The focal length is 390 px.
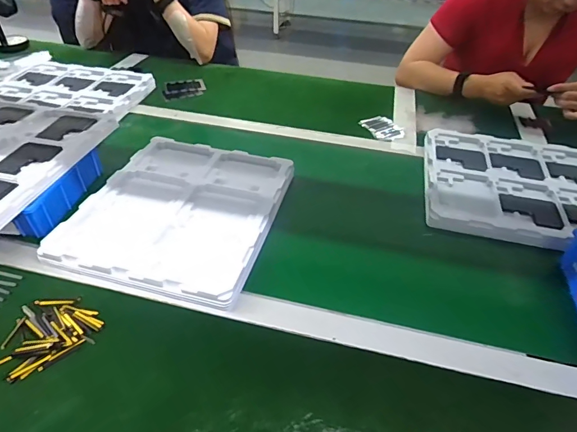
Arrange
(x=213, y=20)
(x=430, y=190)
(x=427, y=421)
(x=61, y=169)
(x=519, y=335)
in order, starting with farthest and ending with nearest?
(x=213, y=20), (x=519, y=335), (x=430, y=190), (x=61, y=169), (x=427, y=421)

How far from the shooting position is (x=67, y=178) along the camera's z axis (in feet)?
2.042

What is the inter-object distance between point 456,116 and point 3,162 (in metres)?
0.960

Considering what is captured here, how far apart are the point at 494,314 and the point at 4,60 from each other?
4.824ft

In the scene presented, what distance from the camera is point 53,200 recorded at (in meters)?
0.593

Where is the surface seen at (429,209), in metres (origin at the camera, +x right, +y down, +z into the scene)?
(0.239, -0.011, 0.668)

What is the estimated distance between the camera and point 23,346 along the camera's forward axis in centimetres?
44.4

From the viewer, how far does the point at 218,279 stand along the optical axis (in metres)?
0.511

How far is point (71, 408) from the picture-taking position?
408 millimetres

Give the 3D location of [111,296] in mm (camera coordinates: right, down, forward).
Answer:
(-228, 104, 510)

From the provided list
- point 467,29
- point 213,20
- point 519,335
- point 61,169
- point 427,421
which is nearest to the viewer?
point 427,421

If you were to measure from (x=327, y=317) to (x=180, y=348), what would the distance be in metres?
0.183

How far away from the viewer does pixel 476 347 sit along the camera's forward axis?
486 mm

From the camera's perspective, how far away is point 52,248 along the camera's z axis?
535mm

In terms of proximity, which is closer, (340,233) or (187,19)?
(340,233)

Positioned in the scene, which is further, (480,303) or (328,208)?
(480,303)

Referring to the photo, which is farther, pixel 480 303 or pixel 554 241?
pixel 480 303

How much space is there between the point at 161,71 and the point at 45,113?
45.8 centimetres

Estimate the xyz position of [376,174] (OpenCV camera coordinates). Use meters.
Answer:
(0.178, -0.083, 0.795)

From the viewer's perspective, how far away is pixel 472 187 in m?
0.743

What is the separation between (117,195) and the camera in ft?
2.074

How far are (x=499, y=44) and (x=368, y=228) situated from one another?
74.1 cm

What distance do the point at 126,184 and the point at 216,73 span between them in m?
0.522
